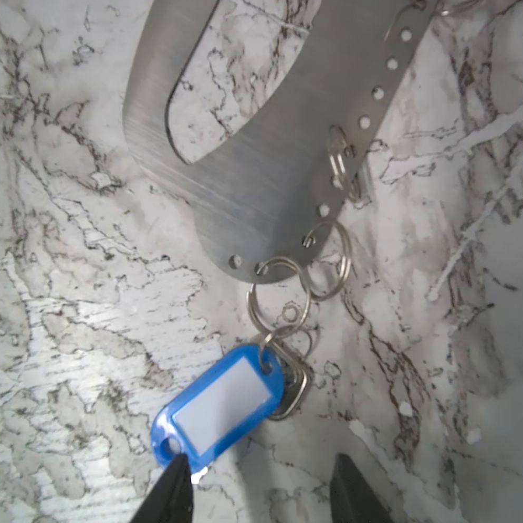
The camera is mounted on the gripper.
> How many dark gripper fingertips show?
Two dark gripper fingertips are visible.
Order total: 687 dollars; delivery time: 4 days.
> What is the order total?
The order total is 687 dollars.
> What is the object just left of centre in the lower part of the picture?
A blue key tag with a white label
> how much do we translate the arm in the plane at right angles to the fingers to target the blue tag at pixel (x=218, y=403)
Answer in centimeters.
Left by 1.2 cm, up by 0.5 cm
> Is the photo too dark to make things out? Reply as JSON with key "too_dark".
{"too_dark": false}
